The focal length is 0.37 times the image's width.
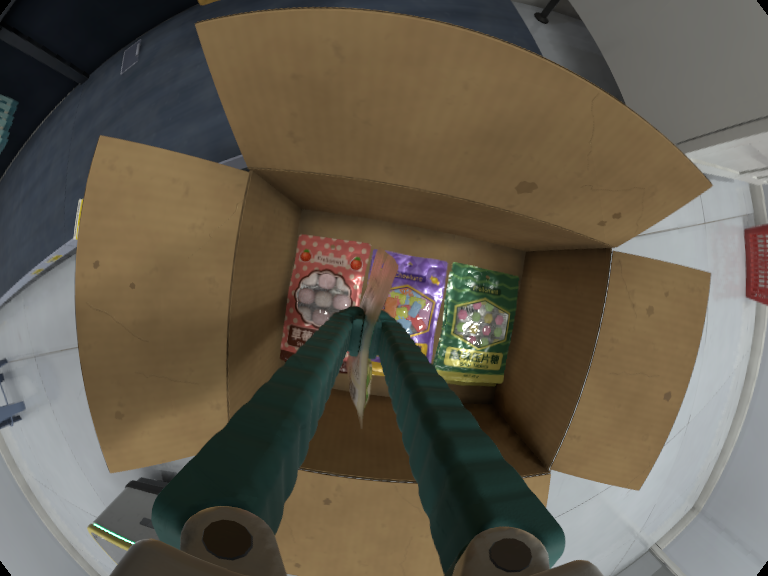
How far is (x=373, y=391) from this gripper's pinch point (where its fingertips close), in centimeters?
21.8

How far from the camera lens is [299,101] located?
5.99 inches

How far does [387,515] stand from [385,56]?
391 mm

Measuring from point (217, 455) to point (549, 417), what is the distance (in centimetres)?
39.4

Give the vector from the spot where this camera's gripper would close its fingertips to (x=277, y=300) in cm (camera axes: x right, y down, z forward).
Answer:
(-13.4, -2.8, 9.2)

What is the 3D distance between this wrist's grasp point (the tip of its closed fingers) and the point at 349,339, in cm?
4.0

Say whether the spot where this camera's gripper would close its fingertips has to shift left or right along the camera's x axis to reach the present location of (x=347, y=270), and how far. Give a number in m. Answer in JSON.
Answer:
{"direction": "left", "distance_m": 0.035}

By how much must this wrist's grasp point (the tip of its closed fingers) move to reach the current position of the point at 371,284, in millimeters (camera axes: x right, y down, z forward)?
(6, -50, 22)

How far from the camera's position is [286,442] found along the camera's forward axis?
0.07 meters

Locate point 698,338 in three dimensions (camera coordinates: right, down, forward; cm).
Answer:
(36.3, 5.8, 17.7)

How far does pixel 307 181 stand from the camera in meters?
0.26

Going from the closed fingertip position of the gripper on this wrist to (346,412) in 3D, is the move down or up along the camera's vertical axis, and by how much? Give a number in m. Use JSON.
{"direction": "down", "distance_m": 0.140}

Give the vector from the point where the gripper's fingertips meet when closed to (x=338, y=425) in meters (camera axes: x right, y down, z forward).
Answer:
(-0.042, 0.142, 0.055)

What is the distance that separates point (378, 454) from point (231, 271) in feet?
0.86

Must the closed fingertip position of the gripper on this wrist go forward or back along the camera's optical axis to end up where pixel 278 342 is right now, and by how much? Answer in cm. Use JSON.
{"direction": "forward", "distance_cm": 12.4}

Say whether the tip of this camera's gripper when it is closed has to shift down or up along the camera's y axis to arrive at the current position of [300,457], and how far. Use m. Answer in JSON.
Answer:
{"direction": "down", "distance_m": 0.020}

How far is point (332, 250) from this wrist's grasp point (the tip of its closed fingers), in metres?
0.18

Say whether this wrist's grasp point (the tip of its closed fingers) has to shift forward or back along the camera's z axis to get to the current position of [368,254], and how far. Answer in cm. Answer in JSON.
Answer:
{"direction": "forward", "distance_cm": 13.5}

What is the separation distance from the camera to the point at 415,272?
0.44 metres

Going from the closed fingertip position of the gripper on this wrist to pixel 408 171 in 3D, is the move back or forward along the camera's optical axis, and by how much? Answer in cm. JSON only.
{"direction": "back", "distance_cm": 8.7}
